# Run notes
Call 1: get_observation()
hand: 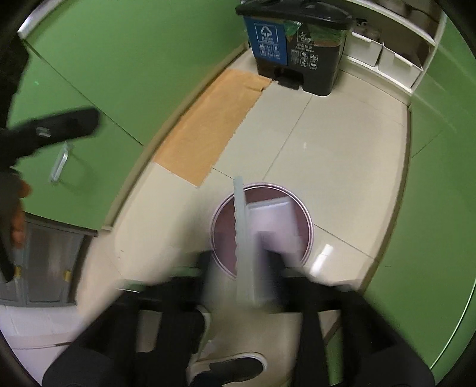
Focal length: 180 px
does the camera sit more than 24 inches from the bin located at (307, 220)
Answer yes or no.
no
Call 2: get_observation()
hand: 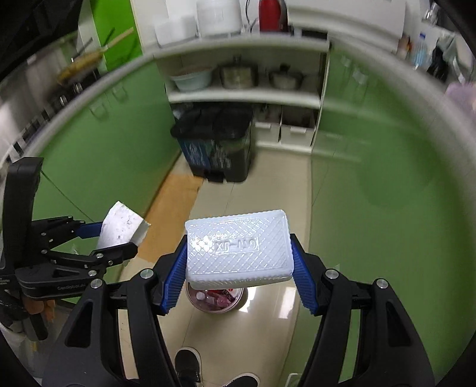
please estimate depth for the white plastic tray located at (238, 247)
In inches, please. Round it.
approx. 4 inches
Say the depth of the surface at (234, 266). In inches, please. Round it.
approx. 4 inches
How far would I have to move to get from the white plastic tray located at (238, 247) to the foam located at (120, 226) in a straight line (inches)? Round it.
approx. 6 inches
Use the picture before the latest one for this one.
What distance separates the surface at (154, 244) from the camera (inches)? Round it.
approx. 24 inches
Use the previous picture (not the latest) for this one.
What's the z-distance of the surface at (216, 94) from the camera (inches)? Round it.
approx. 30 inches
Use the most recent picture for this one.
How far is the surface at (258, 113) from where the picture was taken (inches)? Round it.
approx. 43 inches
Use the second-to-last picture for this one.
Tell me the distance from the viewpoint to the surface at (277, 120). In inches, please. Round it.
approx. 25 inches
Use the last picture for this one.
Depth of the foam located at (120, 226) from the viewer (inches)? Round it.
approx. 7 inches
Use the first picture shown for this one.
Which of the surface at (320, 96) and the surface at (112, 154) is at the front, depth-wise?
the surface at (112, 154)
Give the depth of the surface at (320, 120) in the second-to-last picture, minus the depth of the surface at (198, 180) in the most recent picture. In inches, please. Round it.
-21 inches
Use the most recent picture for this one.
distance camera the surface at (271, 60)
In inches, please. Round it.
approx. 36 inches
